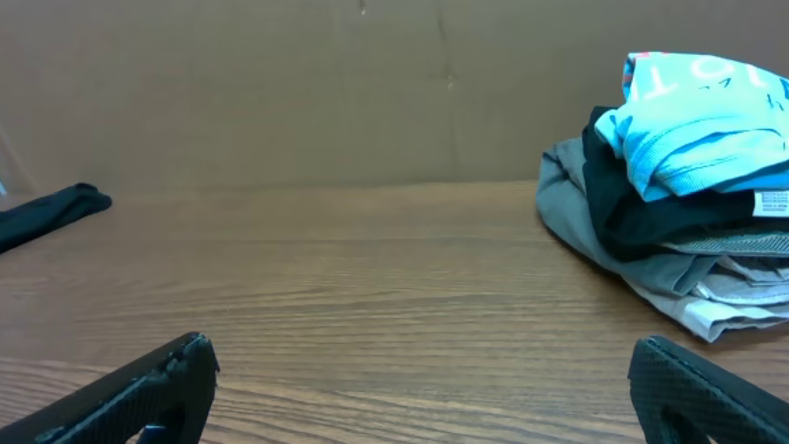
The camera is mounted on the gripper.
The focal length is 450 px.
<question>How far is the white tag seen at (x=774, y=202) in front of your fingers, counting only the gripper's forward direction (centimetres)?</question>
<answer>20.0 cm.</answer>
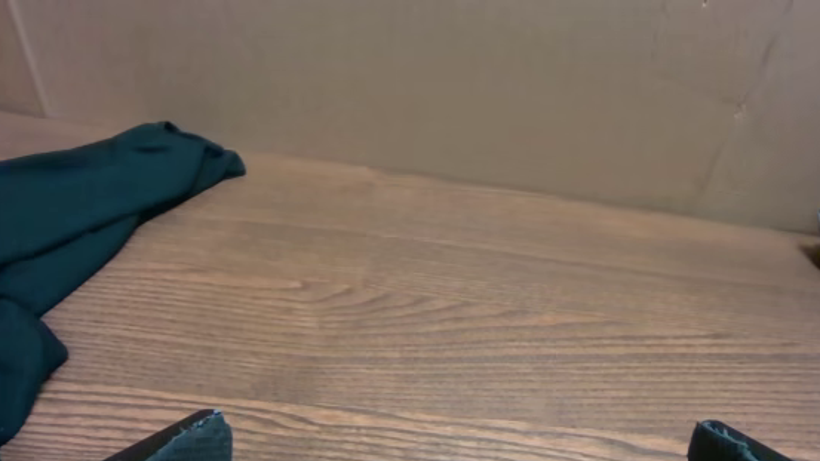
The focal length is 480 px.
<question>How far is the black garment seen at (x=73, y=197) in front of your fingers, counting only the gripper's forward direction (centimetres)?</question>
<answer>29.5 cm.</answer>
